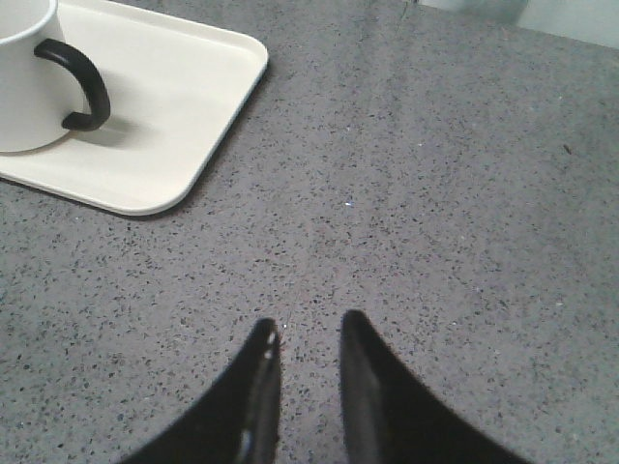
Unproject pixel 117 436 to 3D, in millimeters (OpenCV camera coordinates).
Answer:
(-91, 103, 231)

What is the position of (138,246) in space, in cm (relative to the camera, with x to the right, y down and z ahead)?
(-10.5, 1.6, 29.8)

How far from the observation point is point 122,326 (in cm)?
26.5

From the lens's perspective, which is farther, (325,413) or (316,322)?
(316,322)

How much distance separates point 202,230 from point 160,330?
7.2 cm

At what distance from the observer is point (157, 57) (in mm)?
421

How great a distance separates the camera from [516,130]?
15.73 inches

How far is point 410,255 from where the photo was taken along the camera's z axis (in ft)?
1.020

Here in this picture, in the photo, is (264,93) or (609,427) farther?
(264,93)

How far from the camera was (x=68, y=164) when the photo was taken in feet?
1.099

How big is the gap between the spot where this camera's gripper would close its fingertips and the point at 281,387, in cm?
14.7

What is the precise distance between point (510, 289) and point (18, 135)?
1.104 feet

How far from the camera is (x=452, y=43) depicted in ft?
1.570

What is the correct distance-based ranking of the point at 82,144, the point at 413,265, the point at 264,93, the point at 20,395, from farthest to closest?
the point at 264,93 > the point at 82,144 > the point at 413,265 > the point at 20,395

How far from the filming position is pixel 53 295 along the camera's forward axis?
0.274 m

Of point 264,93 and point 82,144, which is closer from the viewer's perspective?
point 82,144

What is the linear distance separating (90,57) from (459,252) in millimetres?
345

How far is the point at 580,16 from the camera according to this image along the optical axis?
504 millimetres

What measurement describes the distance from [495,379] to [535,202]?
0.481 ft

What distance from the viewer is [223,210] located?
1.057 ft

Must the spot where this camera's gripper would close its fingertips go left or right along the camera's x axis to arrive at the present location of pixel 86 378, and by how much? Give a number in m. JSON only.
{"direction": "left", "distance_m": 0.116}

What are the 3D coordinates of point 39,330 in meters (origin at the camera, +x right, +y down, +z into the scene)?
(-0.145, 0.059, 0.260)

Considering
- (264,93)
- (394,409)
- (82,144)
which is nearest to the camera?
(394,409)

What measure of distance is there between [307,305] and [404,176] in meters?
0.134

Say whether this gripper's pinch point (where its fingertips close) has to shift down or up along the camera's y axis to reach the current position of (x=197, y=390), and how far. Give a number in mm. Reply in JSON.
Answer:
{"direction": "down", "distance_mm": 55}

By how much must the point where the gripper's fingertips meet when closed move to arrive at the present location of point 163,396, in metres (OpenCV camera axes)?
(-0.075, 0.057, 0.127)

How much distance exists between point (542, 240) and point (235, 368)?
0.296 meters
